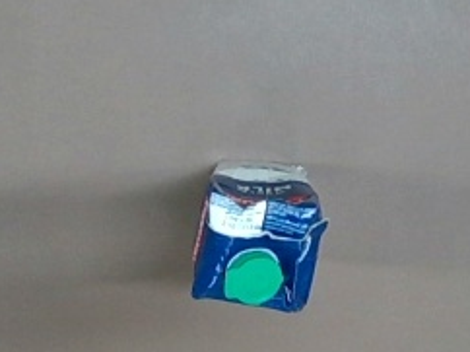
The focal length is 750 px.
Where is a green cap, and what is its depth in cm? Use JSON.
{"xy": [253, 271], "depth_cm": 43.0}
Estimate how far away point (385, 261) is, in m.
0.64
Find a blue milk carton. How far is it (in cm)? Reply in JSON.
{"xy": [263, 220], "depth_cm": 42.9}
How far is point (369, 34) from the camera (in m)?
0.61
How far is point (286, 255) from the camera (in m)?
0.43
